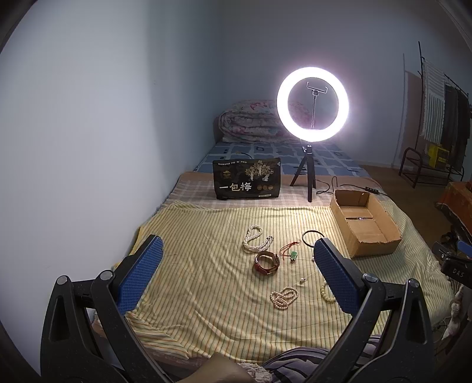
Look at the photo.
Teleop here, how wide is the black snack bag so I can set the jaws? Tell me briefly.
About 5.5 in, judging by the image.

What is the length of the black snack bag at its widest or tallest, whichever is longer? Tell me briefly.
Best guess, 9.3 in.

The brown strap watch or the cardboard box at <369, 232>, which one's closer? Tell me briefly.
I'd say the brown strap watch.

